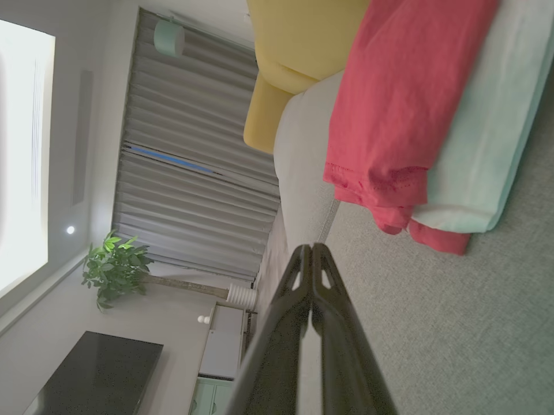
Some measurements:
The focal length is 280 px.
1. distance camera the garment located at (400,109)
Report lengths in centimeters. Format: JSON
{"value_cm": 16.3}
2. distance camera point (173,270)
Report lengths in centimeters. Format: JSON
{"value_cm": 410.7}
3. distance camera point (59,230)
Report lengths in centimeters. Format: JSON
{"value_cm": 339.4}
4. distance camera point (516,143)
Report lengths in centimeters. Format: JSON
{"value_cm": 13.0}
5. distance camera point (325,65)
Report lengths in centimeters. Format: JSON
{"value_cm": 104.5}
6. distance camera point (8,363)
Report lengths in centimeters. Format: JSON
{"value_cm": 235.2}
